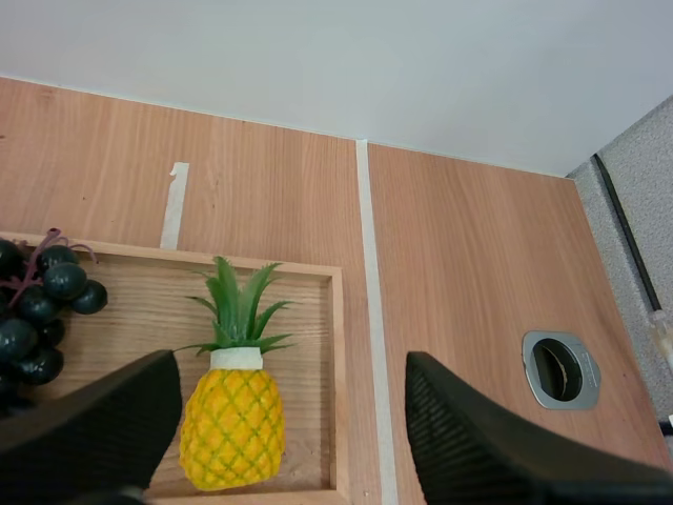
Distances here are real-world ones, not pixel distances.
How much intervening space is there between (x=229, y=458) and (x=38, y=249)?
172mm

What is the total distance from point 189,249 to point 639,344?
16.88 inches

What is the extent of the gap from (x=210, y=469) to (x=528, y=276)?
1.091 feet

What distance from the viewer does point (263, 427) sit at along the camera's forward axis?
21.8cm

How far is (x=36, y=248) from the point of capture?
248 millimetres

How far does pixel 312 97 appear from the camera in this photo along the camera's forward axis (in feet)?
1.193

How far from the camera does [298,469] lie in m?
0.263

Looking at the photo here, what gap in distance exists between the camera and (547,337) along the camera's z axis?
376 mm

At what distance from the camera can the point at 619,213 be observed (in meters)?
0.440

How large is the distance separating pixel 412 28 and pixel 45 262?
29.5 centimetres

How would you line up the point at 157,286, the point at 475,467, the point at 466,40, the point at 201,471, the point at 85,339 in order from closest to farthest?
the point at 475,467 < the point at 201,471 < the point at 85,339 < the point at 157,286 < the point at 466,40

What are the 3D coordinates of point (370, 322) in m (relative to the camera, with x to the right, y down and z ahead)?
(0.025, 0.053, 0.332)

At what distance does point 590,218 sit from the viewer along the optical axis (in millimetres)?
461

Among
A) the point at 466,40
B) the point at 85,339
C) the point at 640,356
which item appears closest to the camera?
the point at 85,339

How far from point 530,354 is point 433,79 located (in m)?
0.257

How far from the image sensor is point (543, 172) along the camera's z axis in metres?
0.475

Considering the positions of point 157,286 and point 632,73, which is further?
point 632,73

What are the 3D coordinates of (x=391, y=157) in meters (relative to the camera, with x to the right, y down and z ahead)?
(0.054, -0.102, 0.417)

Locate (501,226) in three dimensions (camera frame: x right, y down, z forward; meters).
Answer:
(0.167, -0.031, 0.419)

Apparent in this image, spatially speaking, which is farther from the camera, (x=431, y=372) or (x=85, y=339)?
(x=85, y=339)

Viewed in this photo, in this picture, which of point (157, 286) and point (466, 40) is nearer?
point (157, 286)

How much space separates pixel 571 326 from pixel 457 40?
0.281 m

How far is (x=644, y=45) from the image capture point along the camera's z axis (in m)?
0.329
